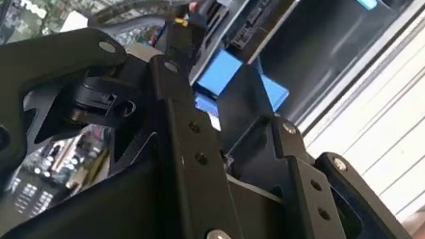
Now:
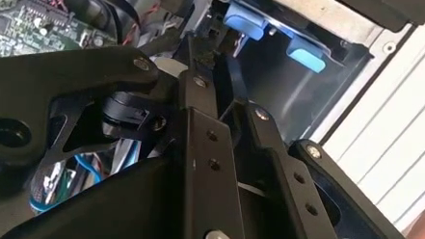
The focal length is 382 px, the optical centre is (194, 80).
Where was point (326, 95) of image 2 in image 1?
[372, 33]
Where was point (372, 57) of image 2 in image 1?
out of view
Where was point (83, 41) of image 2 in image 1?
out of view
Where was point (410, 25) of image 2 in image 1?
out of view
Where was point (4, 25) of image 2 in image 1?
out of view
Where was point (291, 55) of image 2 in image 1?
out of view
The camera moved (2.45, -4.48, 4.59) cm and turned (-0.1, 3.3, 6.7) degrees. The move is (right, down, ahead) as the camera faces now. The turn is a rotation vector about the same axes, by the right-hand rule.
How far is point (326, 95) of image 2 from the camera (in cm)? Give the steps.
Match in image 1: (372, 33)
Lens distortion: small
Without the rotation = (372, 33) rotated by (0.1, -3.3, -6.7) degrees = (339, 15)
Shift in y = 15 - 95 = -80 px
Pixels from centre = 15 - 80 = -65 px
Depth = (focal length * move down - pixels from centre * move ahead) / shift = (382 * (-4.48) - (-65) * 4.59) / (-80) = (-1711.36 - (-298.35)) / (-80) = -1413.01 / (-80) = 17.7 cm
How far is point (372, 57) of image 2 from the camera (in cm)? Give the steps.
Match in image 1: out of view, so can't triangulate
Depth by eye ~ 15.3 cm
